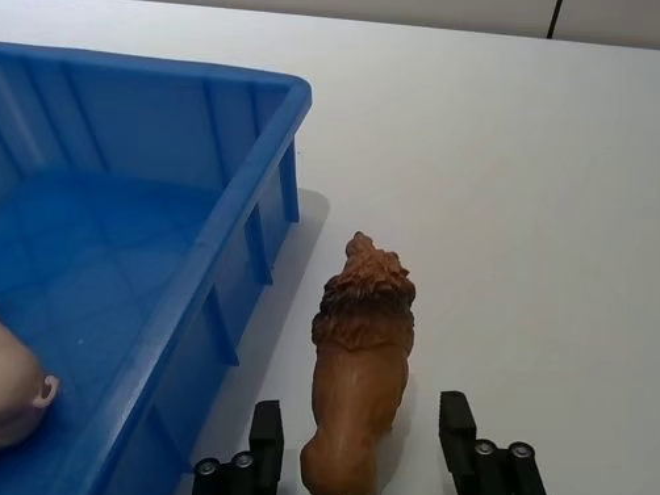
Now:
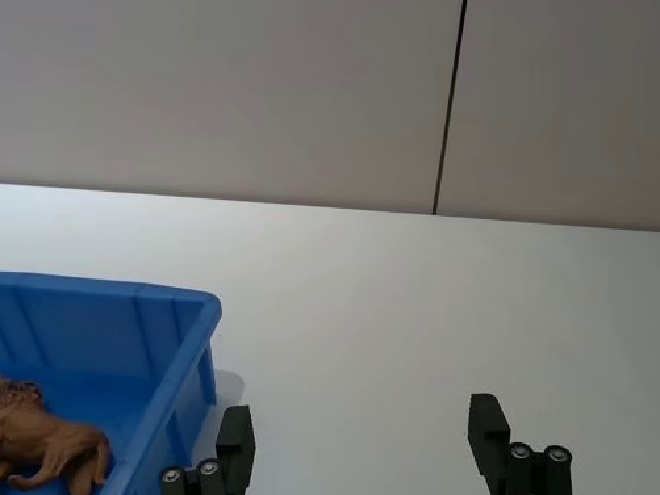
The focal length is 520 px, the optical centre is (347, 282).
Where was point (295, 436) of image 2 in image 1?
hidden
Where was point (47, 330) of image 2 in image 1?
[104, 124]
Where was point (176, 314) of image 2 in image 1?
[255, 103]
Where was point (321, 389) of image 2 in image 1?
[420, 216]
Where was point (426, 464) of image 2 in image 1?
[550, 304]
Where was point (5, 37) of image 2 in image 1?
out of view
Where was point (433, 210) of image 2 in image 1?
[548, 34]
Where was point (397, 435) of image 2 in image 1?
[514, 271]
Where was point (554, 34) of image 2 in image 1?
out of view
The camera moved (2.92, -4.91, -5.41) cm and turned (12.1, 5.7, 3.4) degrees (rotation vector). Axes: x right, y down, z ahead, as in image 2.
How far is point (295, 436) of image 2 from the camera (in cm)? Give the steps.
Match in image 1: hidden, so can't triangulate
Depth by eye ~ 32.3 cm
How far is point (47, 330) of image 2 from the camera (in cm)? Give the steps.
Match in image 1: (104, 124)
Lens distortion: small
Without the rotation = (104, 124) rotated by (-12.1, -5.7, -3.4) degrees = (43, 249)
Parallax in y = 249 - 330 = -81 px
Pixels from centre = 249 - 282 = -33 px
Depth = (focal length * move down - pixels from centre * move ahead) / parallax = (520 * (-4.91) - (-33) * (-5.41)) / (-81) = (-2553.2 - 178.53) / (-81) = -2731.73 / (-81) = 33.7 cm
